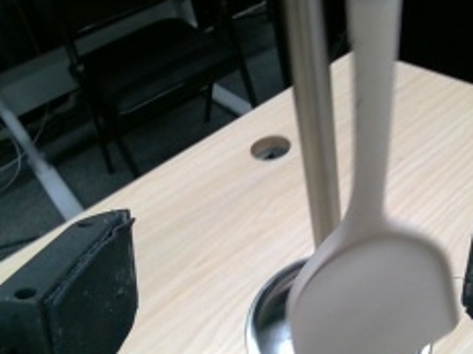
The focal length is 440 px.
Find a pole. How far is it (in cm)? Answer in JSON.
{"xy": [310, 125], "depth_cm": 22.1}
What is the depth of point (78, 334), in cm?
7.6
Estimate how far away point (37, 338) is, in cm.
6.7
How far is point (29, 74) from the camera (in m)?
1.574
